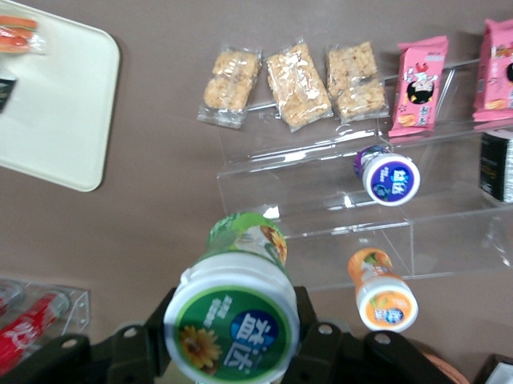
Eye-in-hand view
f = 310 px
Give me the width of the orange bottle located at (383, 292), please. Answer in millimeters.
51
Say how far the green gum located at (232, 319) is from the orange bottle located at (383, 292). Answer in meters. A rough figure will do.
0.22
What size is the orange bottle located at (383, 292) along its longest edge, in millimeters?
95
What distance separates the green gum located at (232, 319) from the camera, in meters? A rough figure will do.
0.12
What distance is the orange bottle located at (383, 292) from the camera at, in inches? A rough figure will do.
12
